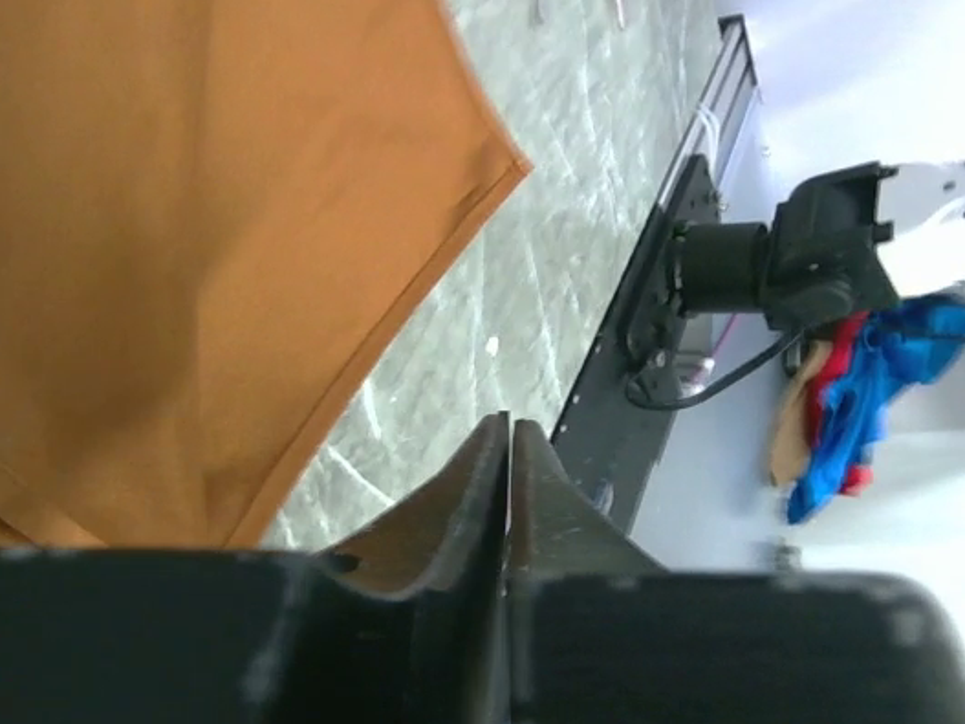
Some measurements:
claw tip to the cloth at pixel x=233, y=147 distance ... 130 mm
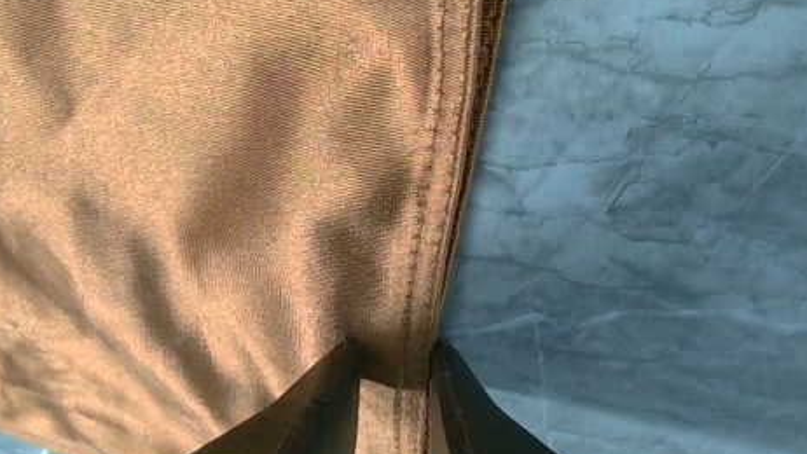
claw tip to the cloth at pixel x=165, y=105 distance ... 69 mm
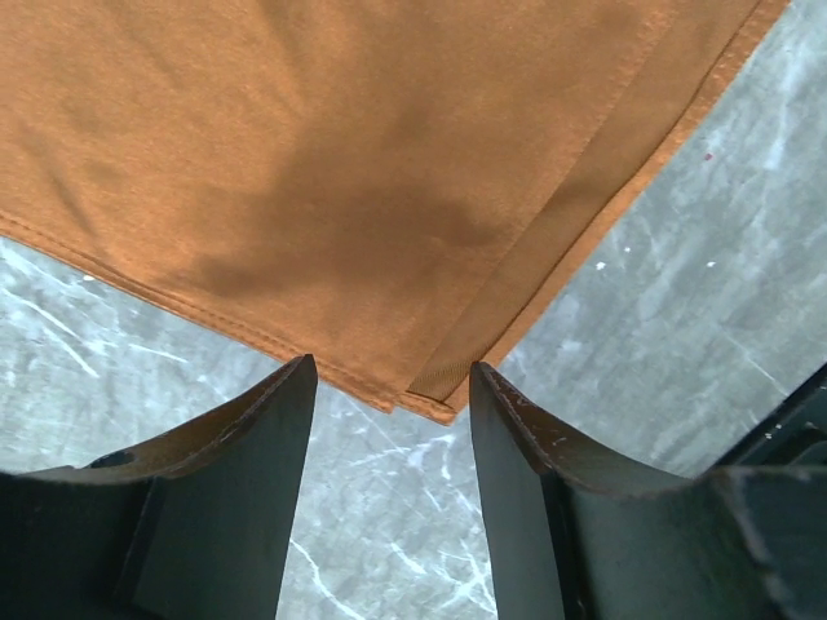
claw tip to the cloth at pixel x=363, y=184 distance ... 64 mm
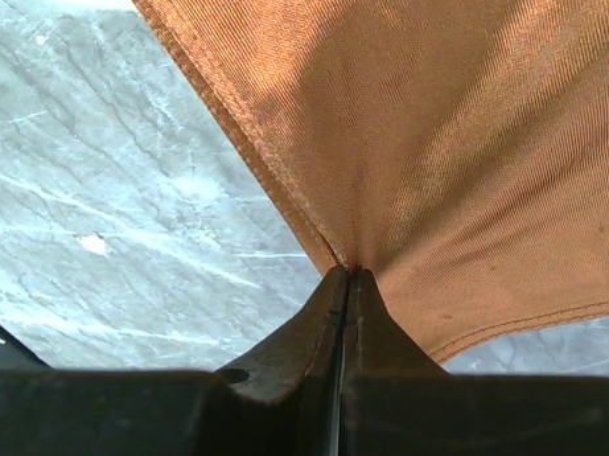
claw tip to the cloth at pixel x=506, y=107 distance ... 64 mm
